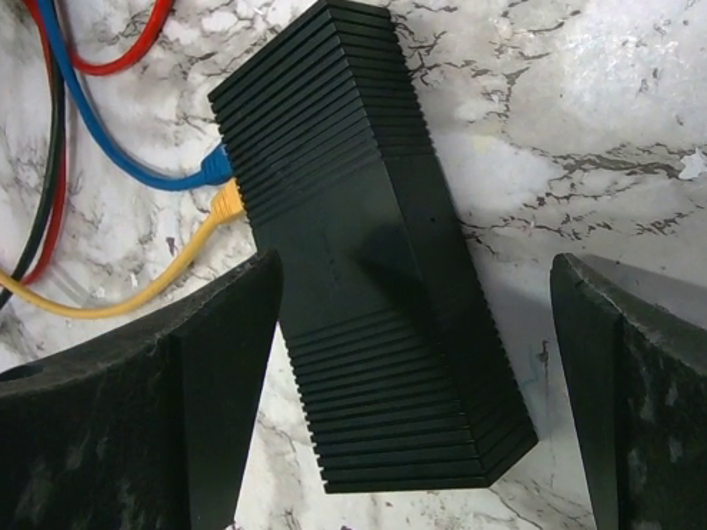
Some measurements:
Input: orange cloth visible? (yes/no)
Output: No.
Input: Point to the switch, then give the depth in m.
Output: column 360, row 219, 0.159 metres
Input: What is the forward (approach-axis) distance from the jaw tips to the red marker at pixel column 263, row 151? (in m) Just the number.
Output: No red marker visible.
